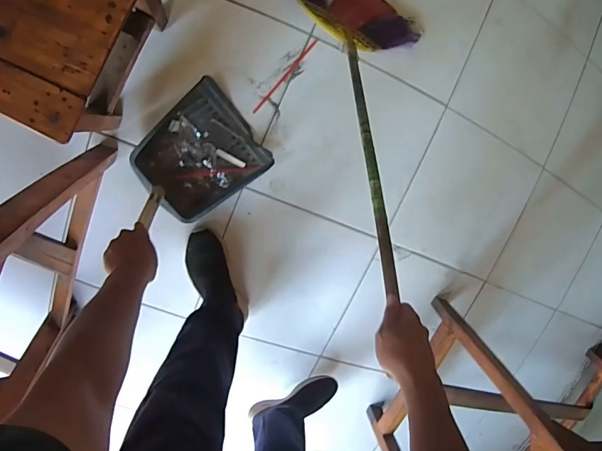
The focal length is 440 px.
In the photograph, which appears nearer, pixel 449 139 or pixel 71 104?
pixel 71 104

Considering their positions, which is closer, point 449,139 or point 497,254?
point 449,139

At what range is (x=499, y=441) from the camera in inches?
66.40

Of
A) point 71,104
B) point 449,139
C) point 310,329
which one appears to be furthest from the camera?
point 310,329

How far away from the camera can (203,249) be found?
1041mm

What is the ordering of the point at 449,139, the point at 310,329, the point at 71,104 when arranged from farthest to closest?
the point at 310,329 > the point at 449,139 > the point at 71,104

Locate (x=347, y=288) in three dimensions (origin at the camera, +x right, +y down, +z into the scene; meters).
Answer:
(0.135, 0.182, 1.247)

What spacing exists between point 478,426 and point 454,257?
0.871 m

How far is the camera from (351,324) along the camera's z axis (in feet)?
4.253

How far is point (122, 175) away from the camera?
1.017 metres

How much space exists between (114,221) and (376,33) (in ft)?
2.620

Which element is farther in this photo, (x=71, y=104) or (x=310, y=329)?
(x=310, y=329)

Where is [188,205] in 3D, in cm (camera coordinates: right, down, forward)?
(-27.1, -4.8, 103.1)

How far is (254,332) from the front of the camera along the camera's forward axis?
1.247 m

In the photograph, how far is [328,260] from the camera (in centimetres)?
120.7

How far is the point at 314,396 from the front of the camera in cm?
124.1

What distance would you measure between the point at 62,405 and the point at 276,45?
89.5 cm

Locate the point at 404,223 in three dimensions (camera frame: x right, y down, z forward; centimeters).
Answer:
(28.9, -0.5, 120.1)

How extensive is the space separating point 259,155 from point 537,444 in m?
0.909

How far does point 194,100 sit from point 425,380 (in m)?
0.795

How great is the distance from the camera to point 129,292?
510 millimetres

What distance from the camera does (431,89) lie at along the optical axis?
1061 mm

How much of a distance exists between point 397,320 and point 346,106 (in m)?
0.655
